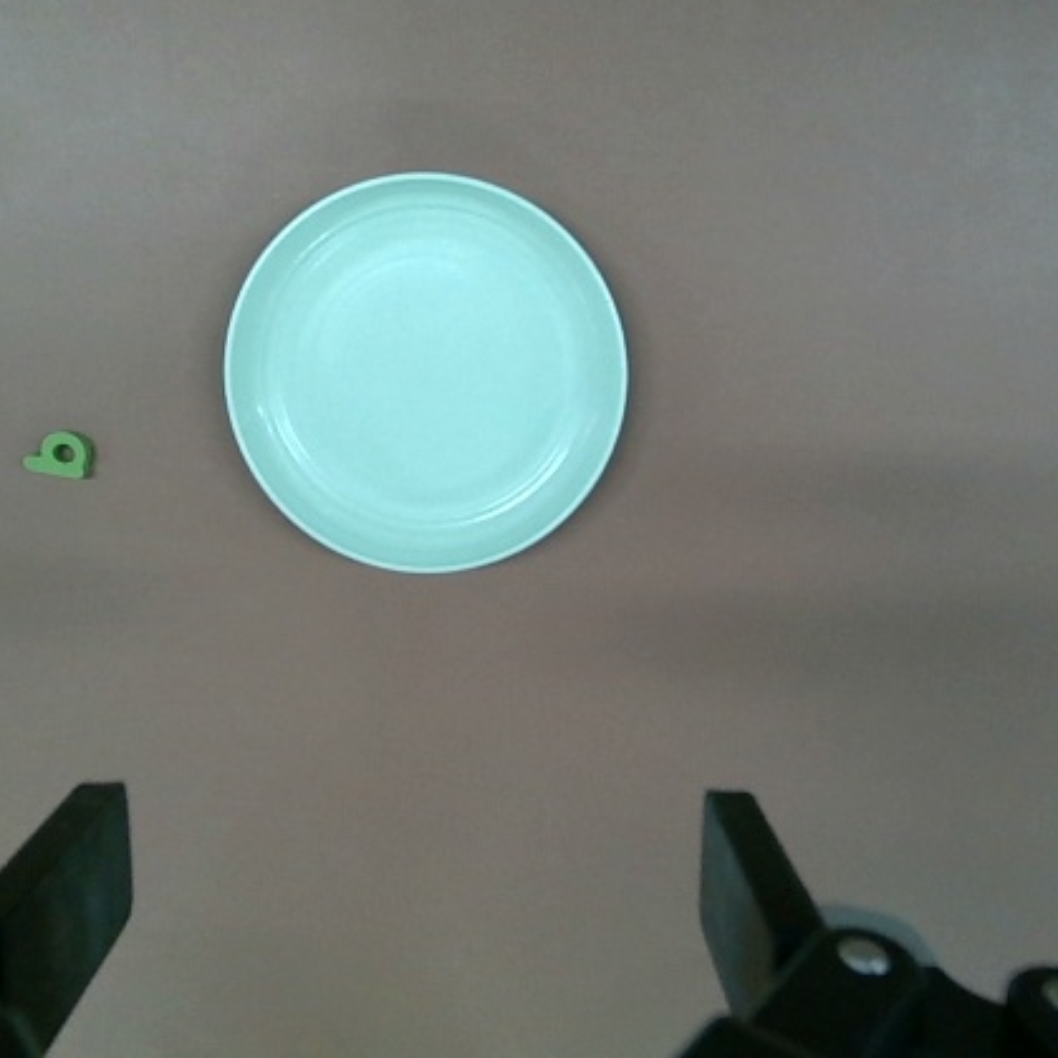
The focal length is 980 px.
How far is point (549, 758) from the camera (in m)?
0.552
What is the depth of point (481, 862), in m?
0.567
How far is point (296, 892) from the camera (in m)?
0.575
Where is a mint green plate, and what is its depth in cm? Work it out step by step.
Position in the image: (427, 362)
Edge pixels: (225, 373), (624, 373)
Span in pixels = 624 - 225 = 399 px
Real span ≈ 19.8 cm
Distance from the camera = focal length · real span / span in pixels = 980 · 19.8 / 399 = 48.6 cm
